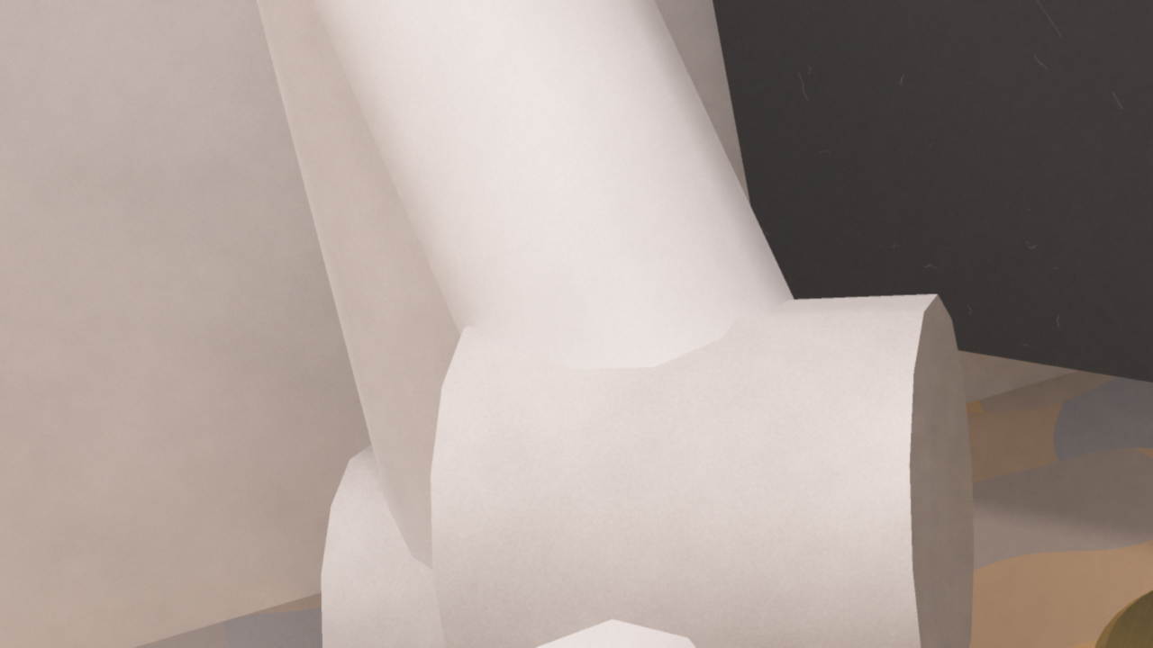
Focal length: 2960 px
The camera sees the spot at <355, 283> at a depth of 82.2 centimeters.
The picture puts the spot at <604, 544> at a depth of 65.8 centimeters.
The camera depth at the spot at <286, 342> is 102.2 centimeters.
In this image, the depth of the spot at <188, 58> is roughly 95.5 centimeters.
distance from the spot at <1025, 530> to the spot at <286, 342> is roughly 26.6 centimeters
